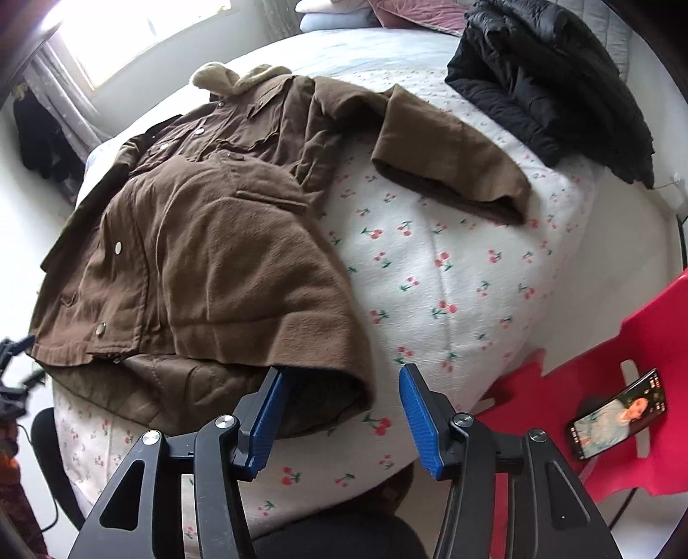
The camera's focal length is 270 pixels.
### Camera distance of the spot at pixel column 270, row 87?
33 cm

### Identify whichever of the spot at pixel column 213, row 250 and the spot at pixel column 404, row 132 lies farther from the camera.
the spot at pixel column 404, row 132

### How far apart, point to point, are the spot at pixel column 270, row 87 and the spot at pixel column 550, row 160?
44 cm

